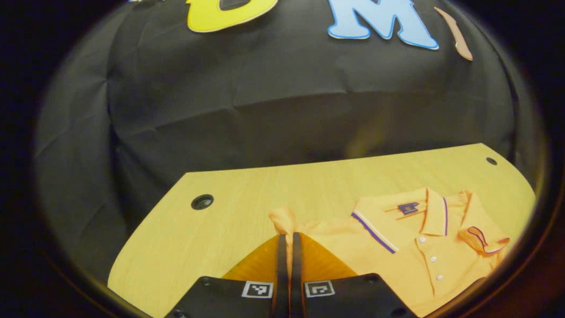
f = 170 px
Looking through the camera, the orange shirt @ (416, 250) is about 14.6 cm away.
The distance from the camera to the table @ (246, 201) is 31.7 cm.
From the look of it, the surface at (240, 48) is 33.8 cm from the camera.
The segment joining the orange shirt @ (416, 250) and the table @ (246, 201) has a length of 31.0 cm.
Of the surface at (412, 95) and the surface at (404, 249), the camera is closer to the surface at (404, 249).
In camera coordinates, the surface at (260, 207) has a depth of 29.8 cm.
